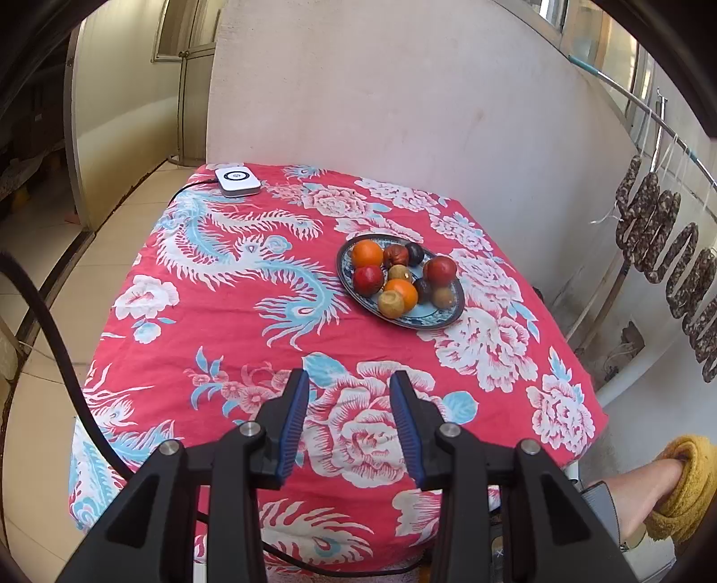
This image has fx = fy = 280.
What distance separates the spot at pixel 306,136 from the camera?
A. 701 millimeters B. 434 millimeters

B

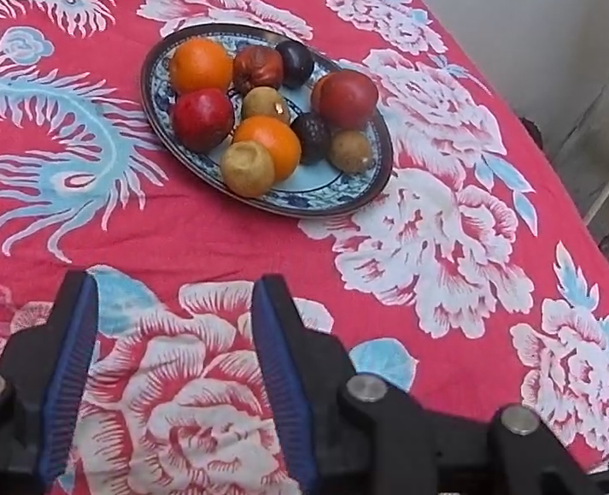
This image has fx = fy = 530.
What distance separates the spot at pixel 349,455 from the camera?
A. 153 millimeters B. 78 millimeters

B

